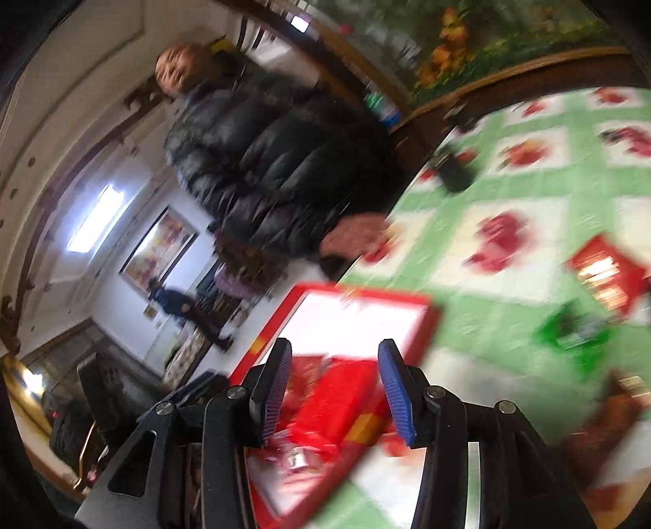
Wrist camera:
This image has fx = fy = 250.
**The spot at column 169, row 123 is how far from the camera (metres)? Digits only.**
2.581

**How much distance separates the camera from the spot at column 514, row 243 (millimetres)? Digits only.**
193

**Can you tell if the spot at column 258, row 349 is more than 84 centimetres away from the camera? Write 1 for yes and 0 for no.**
0

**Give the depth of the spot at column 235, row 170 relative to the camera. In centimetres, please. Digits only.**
49.8

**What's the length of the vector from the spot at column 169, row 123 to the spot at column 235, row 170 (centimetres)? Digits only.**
367.2

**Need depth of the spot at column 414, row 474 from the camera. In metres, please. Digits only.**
0.129

